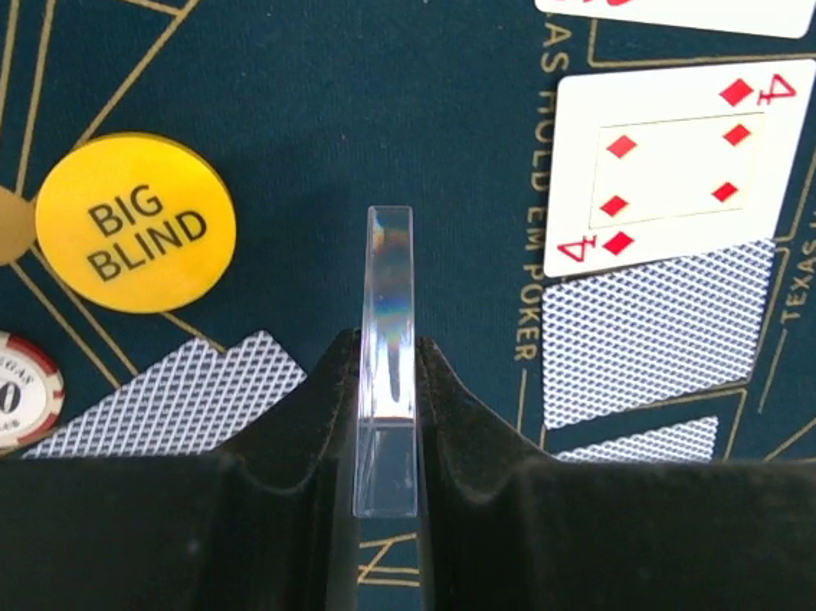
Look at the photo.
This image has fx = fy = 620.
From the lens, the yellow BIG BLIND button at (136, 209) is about 6 inches away.
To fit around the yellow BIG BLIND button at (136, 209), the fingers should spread 2 inches.
